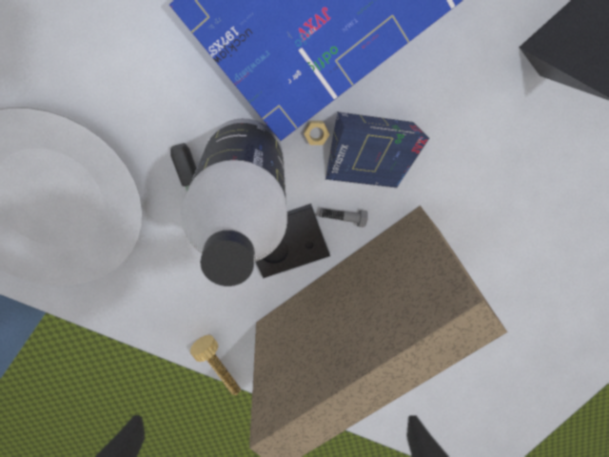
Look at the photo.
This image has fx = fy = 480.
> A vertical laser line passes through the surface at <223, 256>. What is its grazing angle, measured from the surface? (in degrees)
90
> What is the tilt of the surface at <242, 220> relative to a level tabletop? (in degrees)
59
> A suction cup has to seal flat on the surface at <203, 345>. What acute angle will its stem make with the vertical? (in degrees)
89
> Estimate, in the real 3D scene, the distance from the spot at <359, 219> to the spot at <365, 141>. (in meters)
0.090
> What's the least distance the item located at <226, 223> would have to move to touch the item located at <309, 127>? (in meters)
0.023
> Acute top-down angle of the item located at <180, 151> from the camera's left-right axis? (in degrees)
77
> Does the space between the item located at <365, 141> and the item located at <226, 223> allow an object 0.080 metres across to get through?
no
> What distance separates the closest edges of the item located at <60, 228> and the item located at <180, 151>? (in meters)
0.037
